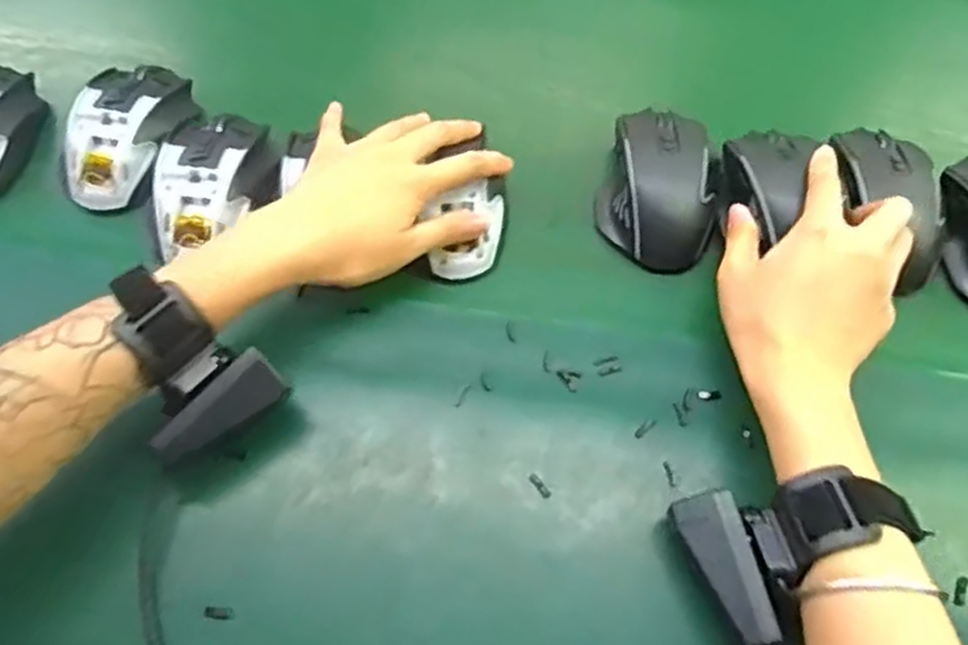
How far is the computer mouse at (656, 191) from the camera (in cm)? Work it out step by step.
Edges: (655, 110), (656, 274)
Physical span ~ 10.5 cm
Apparent span = sqrt((656 - 655)**2 + (274 - 110)**2) = 164 px
Focal length ~ 770 px
Depth = focal length * physical span / apparent span = 770 * 10.5 / 164 = 49.3 cm
